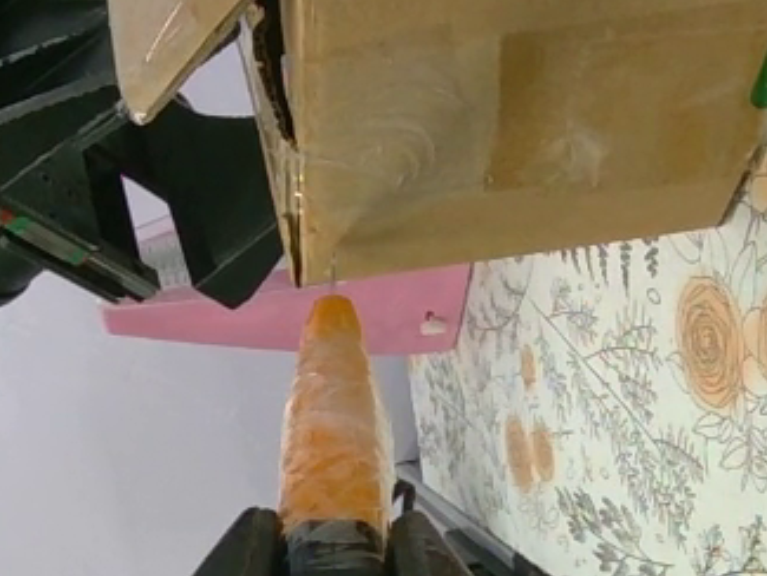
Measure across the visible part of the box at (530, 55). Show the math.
Physical size ≈ 14.0 cm
Edge pixels: (116, 55), (765, 55)
Apparent size = 765 − 116 = 649 px
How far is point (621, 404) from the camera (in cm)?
36.7
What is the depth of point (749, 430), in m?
0.281
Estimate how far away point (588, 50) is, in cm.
21.2
